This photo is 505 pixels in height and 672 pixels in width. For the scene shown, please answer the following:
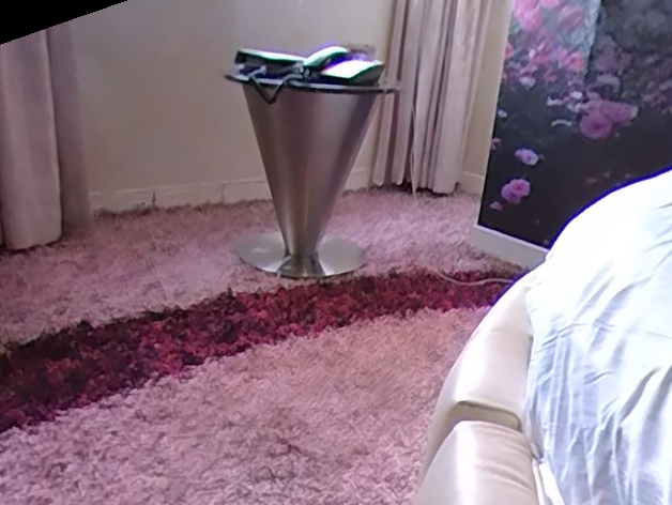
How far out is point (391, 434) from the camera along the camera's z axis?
3.587 feet

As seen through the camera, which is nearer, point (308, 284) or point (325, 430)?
point (325, 430)

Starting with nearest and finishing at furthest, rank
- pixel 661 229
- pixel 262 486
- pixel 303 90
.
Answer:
pixel 661 229, pixel 262 486, pixel 303 90

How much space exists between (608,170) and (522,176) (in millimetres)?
241

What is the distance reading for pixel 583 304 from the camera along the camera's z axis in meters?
0.50

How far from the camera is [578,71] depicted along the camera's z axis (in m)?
1.72

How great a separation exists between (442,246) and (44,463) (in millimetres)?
1427

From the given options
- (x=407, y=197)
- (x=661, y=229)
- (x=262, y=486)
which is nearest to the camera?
(x=661, y=229)

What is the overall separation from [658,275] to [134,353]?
3.417ft

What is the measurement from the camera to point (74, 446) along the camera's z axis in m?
0.99

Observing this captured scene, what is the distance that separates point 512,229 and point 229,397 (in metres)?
1.15

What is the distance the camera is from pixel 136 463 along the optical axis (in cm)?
96.7

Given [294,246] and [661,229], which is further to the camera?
[294,246]

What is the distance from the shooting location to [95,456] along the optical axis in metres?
0.97

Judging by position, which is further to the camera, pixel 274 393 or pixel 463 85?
pixel 463 85

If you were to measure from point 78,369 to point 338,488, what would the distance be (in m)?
0.56

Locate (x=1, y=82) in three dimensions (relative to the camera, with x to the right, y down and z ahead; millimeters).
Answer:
(-841, -427, 1558)

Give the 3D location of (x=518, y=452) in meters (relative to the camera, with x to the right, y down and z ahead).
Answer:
(0.159, 0.174, 0.539)

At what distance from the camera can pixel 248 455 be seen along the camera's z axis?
1.01m

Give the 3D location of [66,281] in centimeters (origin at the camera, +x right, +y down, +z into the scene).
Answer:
(-70.1, 7.7, 161.3)

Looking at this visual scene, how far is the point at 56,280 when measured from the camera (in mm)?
1628

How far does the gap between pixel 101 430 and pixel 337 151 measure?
1044mm

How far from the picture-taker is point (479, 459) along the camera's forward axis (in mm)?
524
